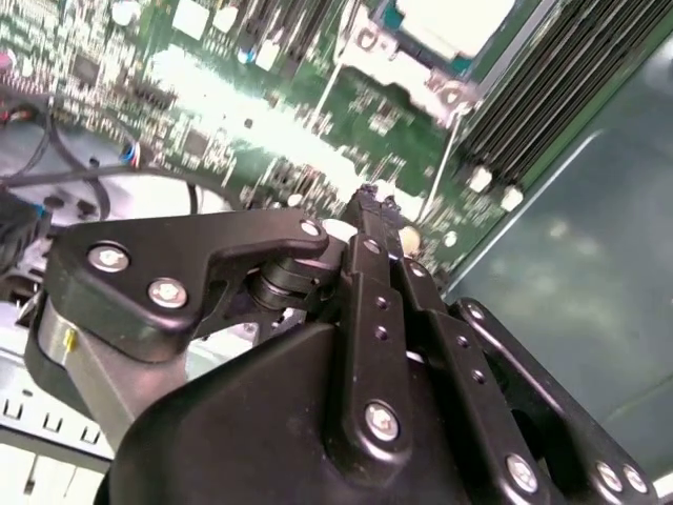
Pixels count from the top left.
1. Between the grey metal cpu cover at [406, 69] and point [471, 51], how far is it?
2.9 cm.
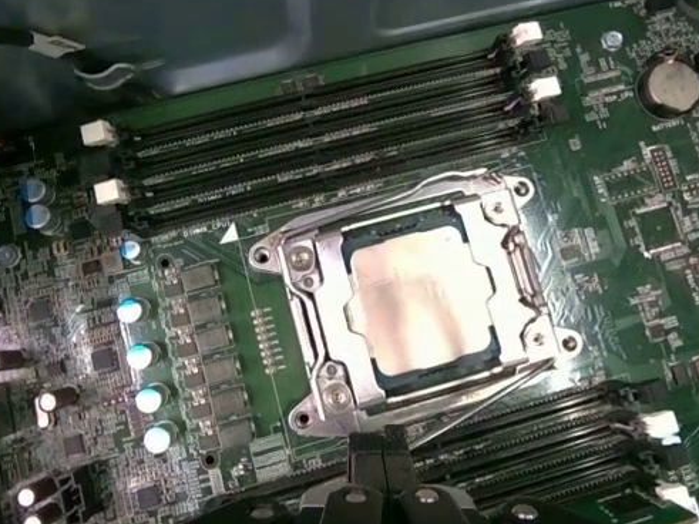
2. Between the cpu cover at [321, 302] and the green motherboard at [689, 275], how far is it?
13.2 cm.
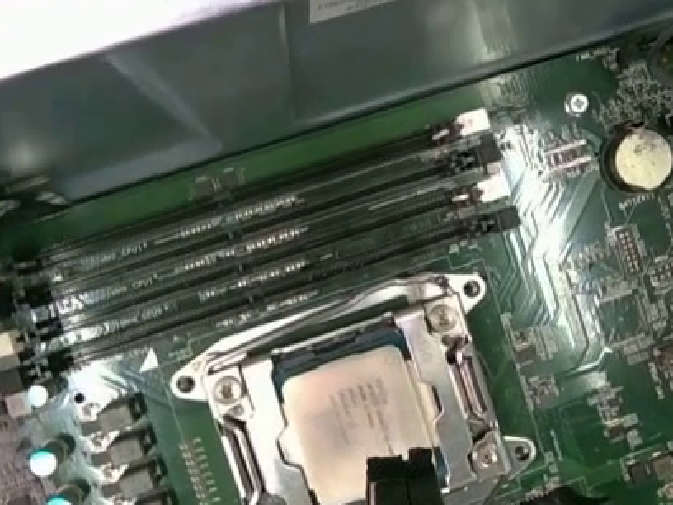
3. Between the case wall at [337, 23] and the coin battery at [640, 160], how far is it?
13.7 cm.
